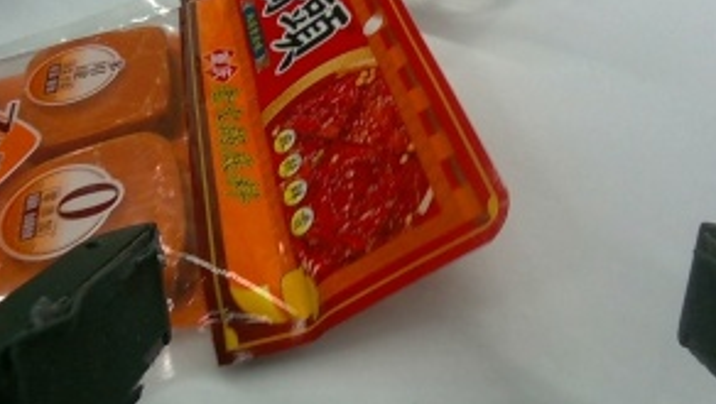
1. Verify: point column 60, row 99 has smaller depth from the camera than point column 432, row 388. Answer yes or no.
no
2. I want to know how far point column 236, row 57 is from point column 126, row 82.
Just about 0.042 meters.
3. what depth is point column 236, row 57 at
0.216 meters.
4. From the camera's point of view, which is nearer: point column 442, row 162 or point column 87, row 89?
Point column 442, row 162 is nearer the lens.
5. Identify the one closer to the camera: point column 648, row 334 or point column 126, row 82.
It looks like point column 648, row 334 is nearer.
